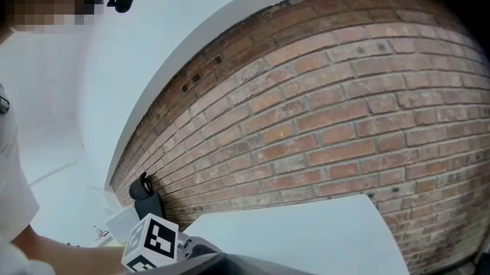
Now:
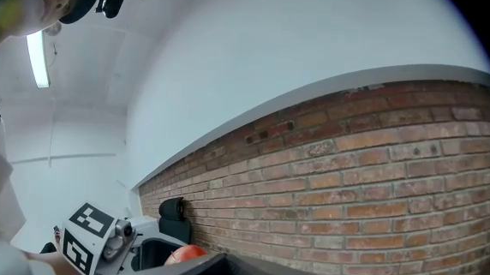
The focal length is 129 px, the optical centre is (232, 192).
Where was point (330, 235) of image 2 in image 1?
[288, 155]
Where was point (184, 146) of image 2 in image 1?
[127, 118]
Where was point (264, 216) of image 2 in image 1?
[219, 158]
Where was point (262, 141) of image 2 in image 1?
[196, 84]
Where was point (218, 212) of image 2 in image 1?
[180, 173]
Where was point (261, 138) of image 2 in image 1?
[195, 81]
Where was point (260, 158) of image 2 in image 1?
[199, 101]
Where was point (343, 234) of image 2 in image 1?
[302, 150]
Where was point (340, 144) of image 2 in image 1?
[271, 60]
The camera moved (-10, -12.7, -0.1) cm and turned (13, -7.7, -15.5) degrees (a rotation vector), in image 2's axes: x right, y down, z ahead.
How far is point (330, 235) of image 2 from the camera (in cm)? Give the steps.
Same point in image 1: (288, 155)
Lens distortion: too large to triangulate
Depth by eye ≈ 39.8 cm
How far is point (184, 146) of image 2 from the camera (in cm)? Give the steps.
Same point in image 1: (127, 118)
Lens distortion: too large to triangulate
Depth by eye ≈ 65.5 cm
